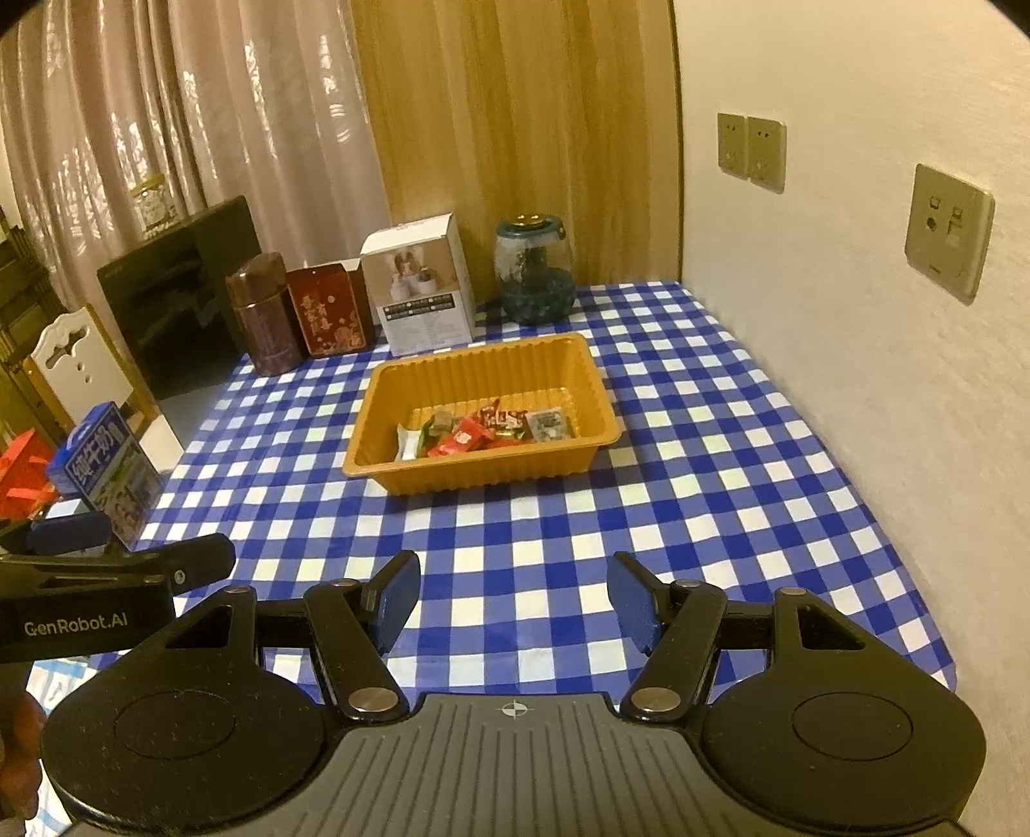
### Looking at the picture, what's the actual width of the orange plastic tray (metres)?
Around 0.272 metres

